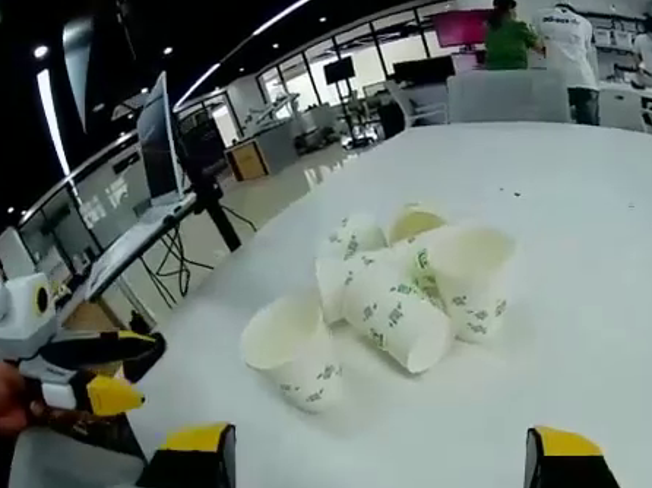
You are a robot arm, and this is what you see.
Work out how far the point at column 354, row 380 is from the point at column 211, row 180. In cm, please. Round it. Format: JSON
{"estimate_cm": 57}
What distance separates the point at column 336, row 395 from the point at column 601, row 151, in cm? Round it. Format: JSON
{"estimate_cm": 75}
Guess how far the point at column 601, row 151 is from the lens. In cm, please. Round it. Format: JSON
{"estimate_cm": 47}
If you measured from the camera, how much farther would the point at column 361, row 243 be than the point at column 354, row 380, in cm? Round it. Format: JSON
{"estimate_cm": 12}
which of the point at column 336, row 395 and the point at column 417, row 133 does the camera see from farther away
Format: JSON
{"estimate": "point at column 417, row 133"}
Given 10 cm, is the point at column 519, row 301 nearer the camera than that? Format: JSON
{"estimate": false}
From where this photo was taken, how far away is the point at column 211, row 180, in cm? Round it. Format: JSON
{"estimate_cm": 67}
